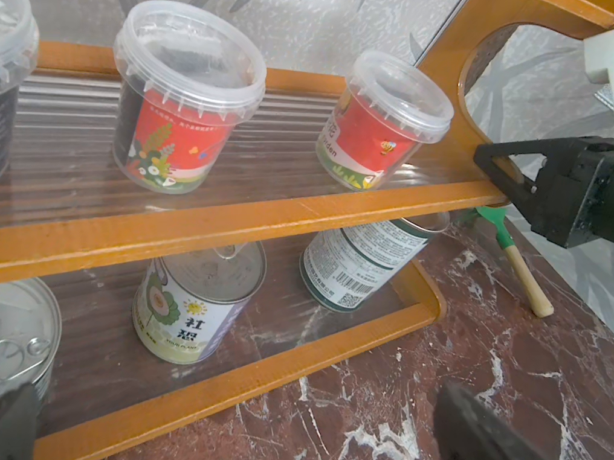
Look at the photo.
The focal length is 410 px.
Query: Given pixel (67, 321) and pixel (24, 264), return the one closer to the camera.
Result: That would be pixel (24, 264).
Query: What's the range from the camera to pixel (177, 362)?
Result: The depth is 30.7 cm.
Query: distance from camera to pixel (200, 369)?
Result: That's 31.8 cm.
Query: Say which is nearer to the lens: pixel (299, 442) or pixel (186, 175).
Result: Pixel (186, 175).
Query: depth from camera for pixel (393, 279)
Result: Maybe 49.5 cm.
Query: Say how far pixel (177, 362) is from pixel (67, 321).
Result: The distance is about 8.6 cm.
Query: Give me the direct distance from pixel (200, 369) to pixel (393, 279).
Result: ~25.5 cm
